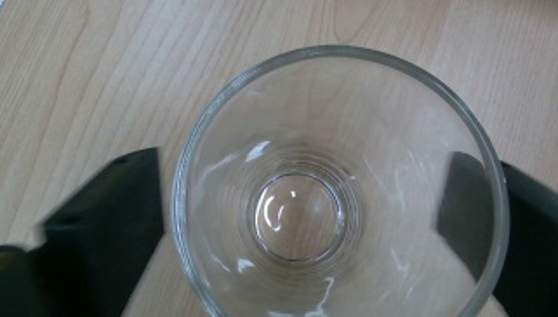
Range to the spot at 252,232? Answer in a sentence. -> The camera is 17.2 cm from the spot at 252,232.
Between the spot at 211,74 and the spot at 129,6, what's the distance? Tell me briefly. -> Somewhere around 5.8 cm.
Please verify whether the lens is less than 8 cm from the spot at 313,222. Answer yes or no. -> No
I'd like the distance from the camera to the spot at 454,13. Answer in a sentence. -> The camera is 19.7 cm from the spot at 454,13.
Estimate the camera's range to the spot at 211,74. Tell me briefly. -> Roughly 18.9 cm.
